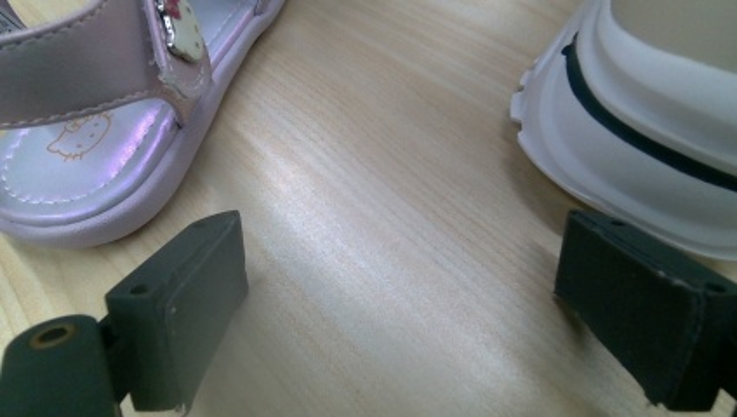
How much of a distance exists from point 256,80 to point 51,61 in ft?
0.243

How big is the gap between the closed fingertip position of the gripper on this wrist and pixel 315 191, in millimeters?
27

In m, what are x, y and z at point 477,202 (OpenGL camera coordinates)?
(0.032, 0.002, -0.112)

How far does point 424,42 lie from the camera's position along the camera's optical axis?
14.5 cm

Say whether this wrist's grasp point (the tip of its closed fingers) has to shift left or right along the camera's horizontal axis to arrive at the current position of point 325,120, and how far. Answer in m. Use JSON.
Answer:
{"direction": "left", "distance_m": 0.023}

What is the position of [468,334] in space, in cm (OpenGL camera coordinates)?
(2.5, -3.2, -9.4)

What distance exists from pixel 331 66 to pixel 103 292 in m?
0.102

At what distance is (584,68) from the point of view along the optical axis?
94mm

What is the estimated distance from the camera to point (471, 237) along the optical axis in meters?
0.106

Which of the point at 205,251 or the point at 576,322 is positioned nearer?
the point at 205,251

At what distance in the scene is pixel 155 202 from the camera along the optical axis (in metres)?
0.103

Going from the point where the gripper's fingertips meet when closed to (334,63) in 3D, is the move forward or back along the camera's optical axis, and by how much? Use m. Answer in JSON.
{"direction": "forward", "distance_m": 0.028}

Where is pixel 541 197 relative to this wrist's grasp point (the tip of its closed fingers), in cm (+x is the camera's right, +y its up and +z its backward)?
(4.3, 1.0, 0.0)

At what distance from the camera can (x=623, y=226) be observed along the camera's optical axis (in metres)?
0.078

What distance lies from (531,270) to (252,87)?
0.109m

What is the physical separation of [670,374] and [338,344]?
0.066 metres

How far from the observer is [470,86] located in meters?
0.134

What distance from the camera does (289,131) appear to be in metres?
0.125

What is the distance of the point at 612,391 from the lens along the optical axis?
0.087 metres

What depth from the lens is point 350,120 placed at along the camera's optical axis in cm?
12.7

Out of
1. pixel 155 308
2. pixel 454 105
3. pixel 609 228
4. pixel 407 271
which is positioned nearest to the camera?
pixel 155 308

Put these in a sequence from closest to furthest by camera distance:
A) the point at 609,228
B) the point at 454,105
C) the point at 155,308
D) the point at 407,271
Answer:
the point at 155,308 < the point at 609,228 < the point at 407,271 < the point at 454,105

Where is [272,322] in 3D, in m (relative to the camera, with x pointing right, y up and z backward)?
(-0.024, -0.029, -0.096)

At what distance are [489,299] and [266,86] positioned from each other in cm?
10.3

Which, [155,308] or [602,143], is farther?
[602,143]

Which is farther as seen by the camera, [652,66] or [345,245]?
[345,245]

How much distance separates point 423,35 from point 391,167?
64mm
